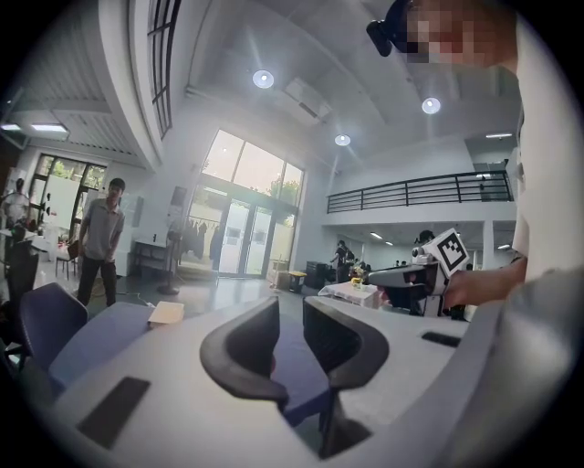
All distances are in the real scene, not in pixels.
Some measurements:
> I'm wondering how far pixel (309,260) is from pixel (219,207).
Going straight from pixel (219,207) to pixel (309,260) covers 3.69 m.
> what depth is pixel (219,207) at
Pixel (219,207) sits 3.52 m from the camera.
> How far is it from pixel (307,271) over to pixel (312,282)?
A straight line from pixel (307,271) to pixel (312,282) would be 0.47 m long.
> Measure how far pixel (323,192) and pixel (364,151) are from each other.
From pixel (323,192) to pixel (364,151) it is 2.38 m.
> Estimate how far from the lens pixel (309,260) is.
From where the picture was taken, pixel (309,260) is about 5.26 m away.
